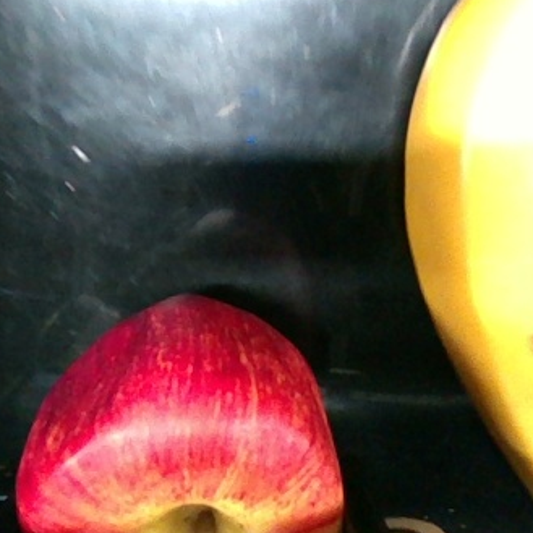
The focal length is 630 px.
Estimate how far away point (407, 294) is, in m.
0.178
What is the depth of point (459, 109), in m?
0.133
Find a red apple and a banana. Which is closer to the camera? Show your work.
Red apple: at (182, 433), depth ≈ 11.4 cm
Banana: at (527, 269), depth ≈ 13.7 cm
Depths: 11.4 < 13.7
Closer to the camera: red apple
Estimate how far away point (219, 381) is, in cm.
12.1
